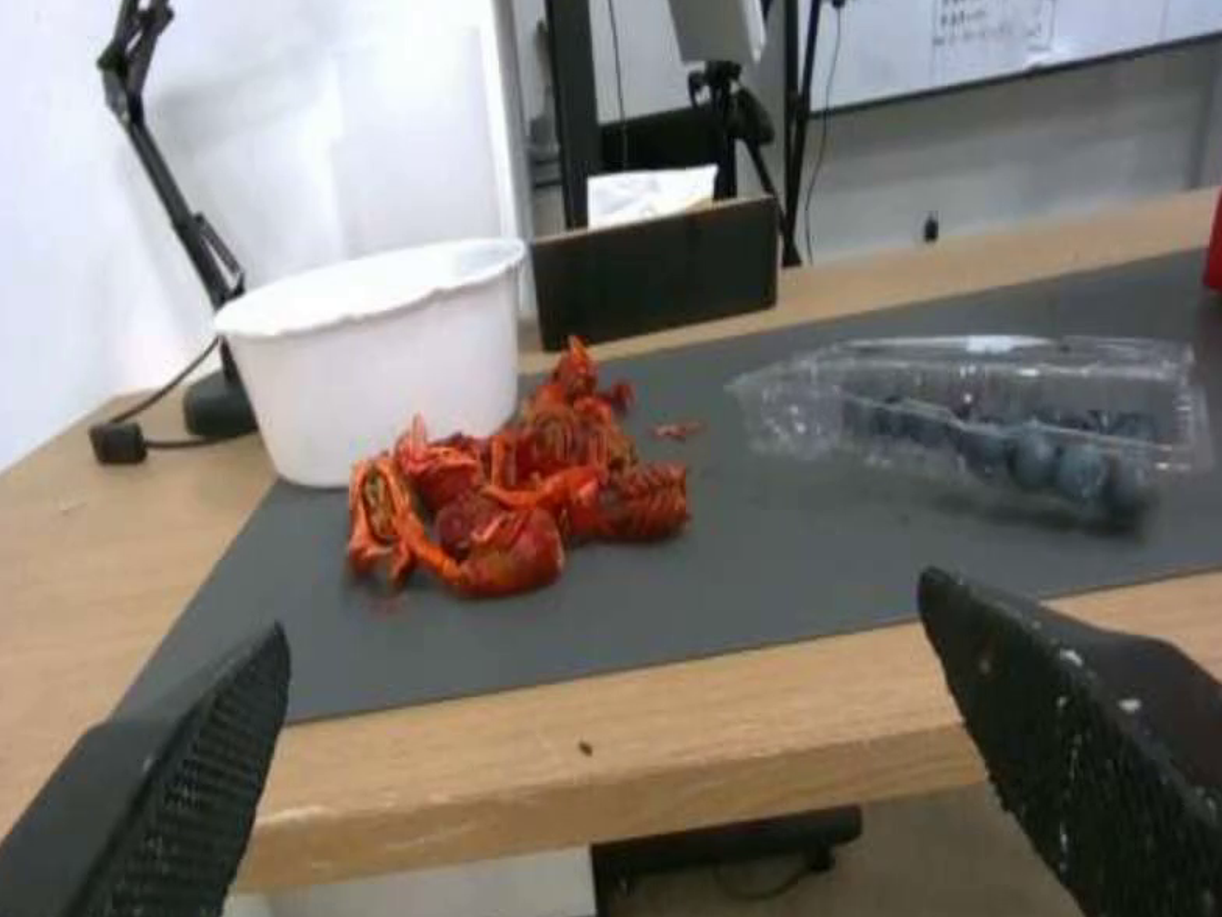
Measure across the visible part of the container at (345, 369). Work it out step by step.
Actual size ≈ 18.6 cm
Endpoints: (252, 403), (516, 309)
Apparent size = sqrt((516 - 252)^2 + (403 - 309)^2) = 280 px
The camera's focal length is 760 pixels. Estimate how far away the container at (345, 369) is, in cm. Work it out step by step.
Distance from the camera = focal length * actual size / apparent size = 760 * 18.6 / 280 = 50.5 cm
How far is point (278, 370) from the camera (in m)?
0.486
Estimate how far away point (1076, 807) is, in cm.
8.6
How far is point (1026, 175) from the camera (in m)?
2.812
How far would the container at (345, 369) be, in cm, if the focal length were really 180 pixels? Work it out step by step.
Distance from the camera = focal length * actual size / apparent size = 180 * 18.6 / 280 = 12.0 cm
